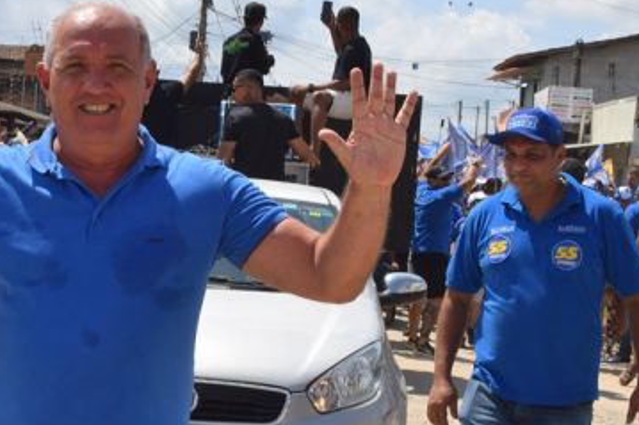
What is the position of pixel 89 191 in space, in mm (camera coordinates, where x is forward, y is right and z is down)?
(2750, -495, -47)

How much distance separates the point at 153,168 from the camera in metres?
2.81

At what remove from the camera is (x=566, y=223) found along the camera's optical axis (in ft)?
16.7

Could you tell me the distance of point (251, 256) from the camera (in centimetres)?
286

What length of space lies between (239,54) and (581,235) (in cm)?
674

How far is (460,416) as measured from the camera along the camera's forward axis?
5.21m

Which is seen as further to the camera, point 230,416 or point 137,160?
point 230,416

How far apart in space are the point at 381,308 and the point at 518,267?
2240 mm

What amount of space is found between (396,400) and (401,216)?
20.5ft

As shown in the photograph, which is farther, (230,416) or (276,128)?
(276,128)

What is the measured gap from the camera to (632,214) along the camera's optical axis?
1488 cm

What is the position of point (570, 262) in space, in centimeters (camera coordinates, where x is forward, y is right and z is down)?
(503, 95, 19)

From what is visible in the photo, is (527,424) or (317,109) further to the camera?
(317,109)

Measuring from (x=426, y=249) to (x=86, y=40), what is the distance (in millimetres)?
11858

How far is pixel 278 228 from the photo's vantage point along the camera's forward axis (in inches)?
113

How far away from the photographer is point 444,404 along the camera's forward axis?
5.19 m

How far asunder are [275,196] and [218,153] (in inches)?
98.6

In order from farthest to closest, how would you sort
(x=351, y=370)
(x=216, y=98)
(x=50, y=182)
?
1. (x=216, y=98)
2. (x=351, y=370)
3. (x=50, y=182)

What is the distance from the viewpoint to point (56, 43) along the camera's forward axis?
280 centimetres

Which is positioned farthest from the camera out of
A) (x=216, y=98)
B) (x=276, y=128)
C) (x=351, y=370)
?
(x=216, y=98)

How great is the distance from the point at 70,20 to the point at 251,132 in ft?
22.6

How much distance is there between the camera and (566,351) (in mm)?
4947

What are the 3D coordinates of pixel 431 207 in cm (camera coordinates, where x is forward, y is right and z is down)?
(1453, 124, -6)
